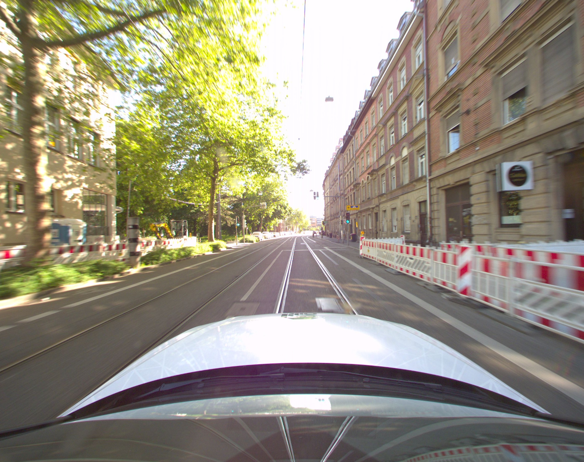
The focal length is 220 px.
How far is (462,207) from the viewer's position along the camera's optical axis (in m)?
10.7

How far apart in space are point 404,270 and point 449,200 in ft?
22.4

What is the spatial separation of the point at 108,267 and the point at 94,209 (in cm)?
1431

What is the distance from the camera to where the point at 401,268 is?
754cm

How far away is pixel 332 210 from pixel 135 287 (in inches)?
1722

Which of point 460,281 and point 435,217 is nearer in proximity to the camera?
point 460,281

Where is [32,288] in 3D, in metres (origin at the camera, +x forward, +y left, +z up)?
(5.73, 6.92, -1.52)

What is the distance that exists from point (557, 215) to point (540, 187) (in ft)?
3.08

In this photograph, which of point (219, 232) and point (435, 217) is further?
point (219, 232)

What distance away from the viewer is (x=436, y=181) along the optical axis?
11.9 m

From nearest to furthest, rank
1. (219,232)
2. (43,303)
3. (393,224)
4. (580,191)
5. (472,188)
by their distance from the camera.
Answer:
(43,303), (580,191), (472,188), (393,224), (219,232)

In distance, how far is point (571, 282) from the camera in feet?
9.33

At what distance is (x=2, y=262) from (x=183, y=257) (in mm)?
7644

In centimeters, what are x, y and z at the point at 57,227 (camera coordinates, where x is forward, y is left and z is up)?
(1162, 1268, 10)

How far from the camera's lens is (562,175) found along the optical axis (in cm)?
671

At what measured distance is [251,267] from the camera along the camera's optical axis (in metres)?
9.57

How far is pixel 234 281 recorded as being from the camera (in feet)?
22.6

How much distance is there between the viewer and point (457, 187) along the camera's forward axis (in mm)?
11011

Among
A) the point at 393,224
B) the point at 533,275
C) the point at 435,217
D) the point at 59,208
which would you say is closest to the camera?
the point at 533,275

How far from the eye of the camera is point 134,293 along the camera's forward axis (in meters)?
5.77

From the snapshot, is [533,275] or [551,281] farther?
[533,275]

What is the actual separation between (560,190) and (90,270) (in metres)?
15.3

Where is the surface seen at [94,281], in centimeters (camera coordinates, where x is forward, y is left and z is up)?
(724, 670, -170)
